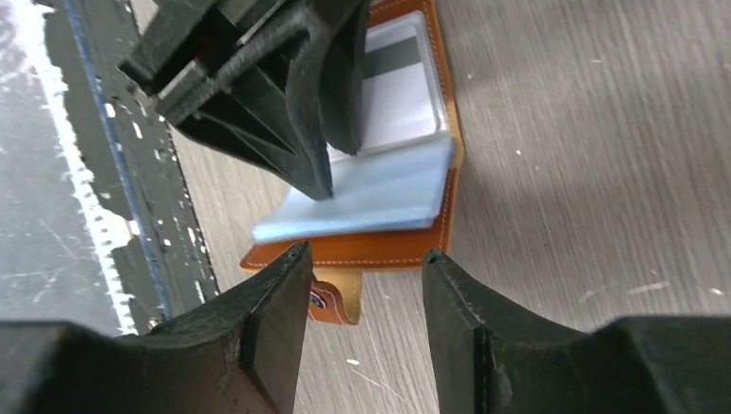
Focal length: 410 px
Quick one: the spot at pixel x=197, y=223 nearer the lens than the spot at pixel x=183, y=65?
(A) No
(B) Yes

(A)

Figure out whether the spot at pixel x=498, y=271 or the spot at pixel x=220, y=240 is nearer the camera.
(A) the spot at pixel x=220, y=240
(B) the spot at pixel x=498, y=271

(B)

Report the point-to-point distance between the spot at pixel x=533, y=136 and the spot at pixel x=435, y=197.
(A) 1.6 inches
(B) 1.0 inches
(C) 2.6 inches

(C)

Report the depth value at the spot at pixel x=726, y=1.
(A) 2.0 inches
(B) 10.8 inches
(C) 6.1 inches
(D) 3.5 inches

(C)

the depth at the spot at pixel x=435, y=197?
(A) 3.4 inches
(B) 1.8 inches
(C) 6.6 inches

(C)

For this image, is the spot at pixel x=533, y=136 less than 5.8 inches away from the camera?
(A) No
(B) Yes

(A)

